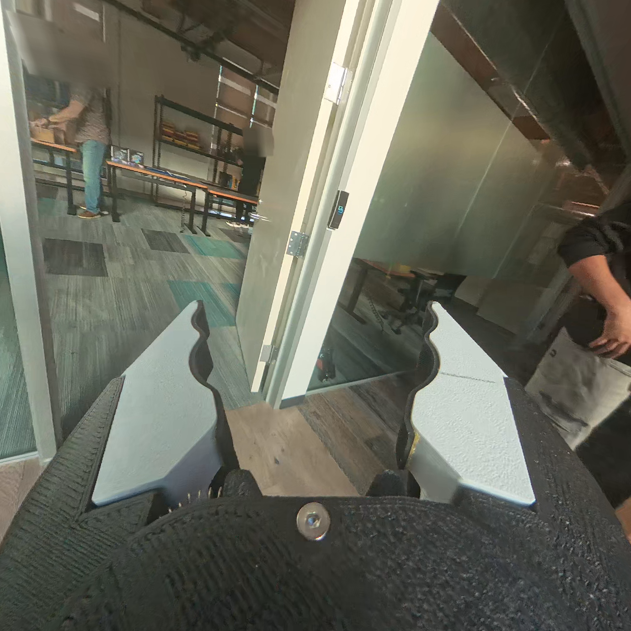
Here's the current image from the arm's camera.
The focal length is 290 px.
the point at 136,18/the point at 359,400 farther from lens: the point at 136,18
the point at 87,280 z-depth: 2.4 m
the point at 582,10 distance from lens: 1.5 m
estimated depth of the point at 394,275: 1.9 m
